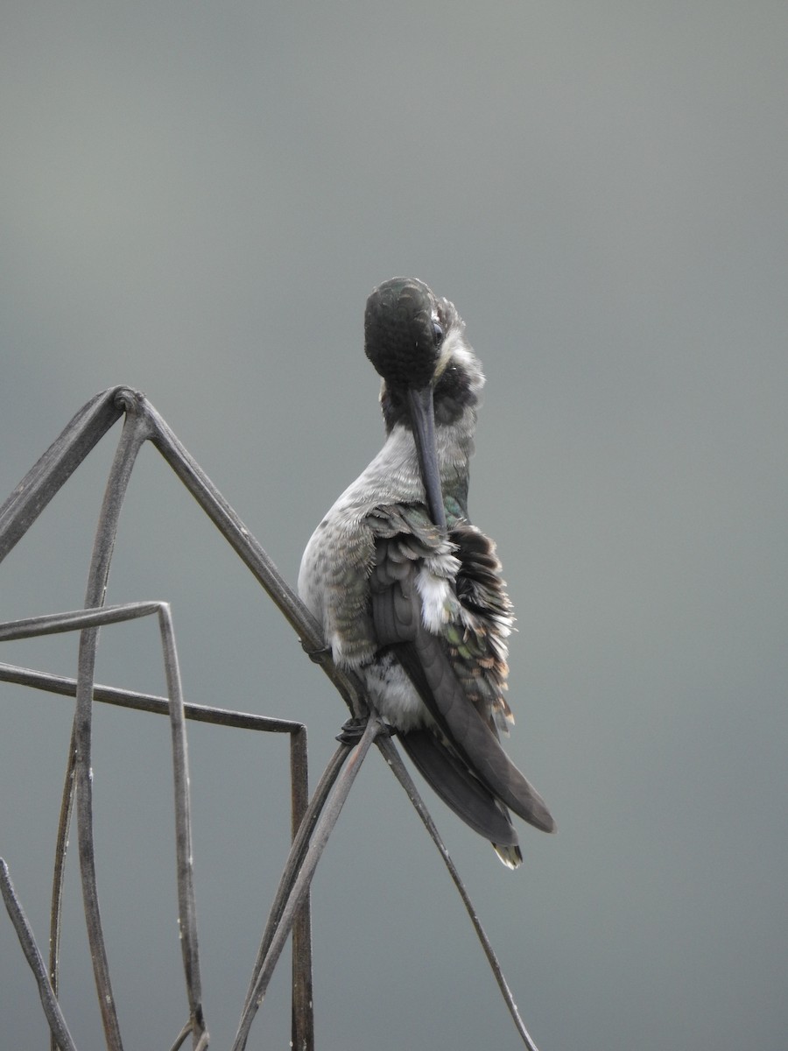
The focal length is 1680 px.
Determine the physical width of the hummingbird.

0.032 m

